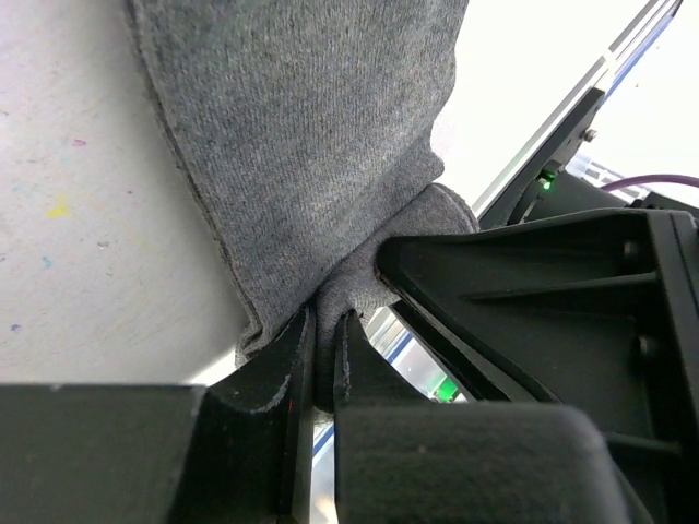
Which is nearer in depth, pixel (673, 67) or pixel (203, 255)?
pixel (203, 255)
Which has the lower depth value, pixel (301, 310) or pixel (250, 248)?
pixel (250, 248)
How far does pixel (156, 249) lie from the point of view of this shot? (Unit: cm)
8.9 cm
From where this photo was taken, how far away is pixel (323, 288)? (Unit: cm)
13.5 cm
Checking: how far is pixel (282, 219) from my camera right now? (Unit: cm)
10.6 cm
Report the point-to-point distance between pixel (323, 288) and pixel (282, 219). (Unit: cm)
3.6 cm
